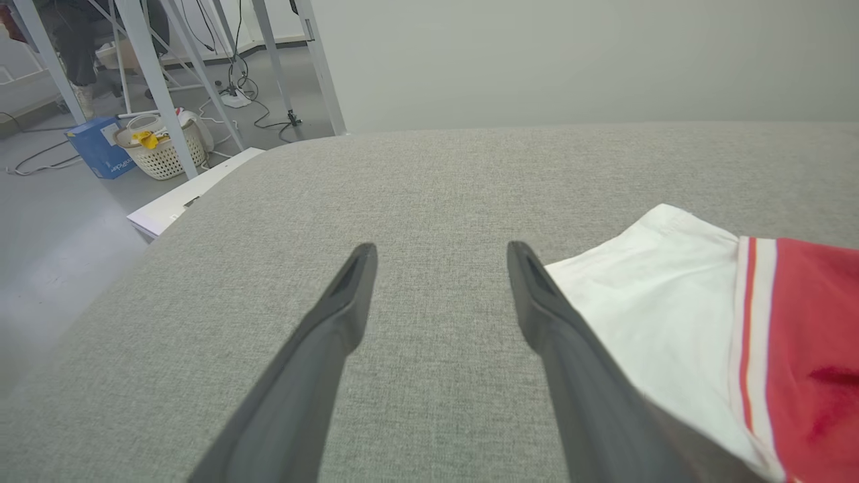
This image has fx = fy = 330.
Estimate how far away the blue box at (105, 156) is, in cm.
105.9
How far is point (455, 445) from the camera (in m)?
0.132
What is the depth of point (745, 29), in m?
0.419
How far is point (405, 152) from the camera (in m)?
0.323
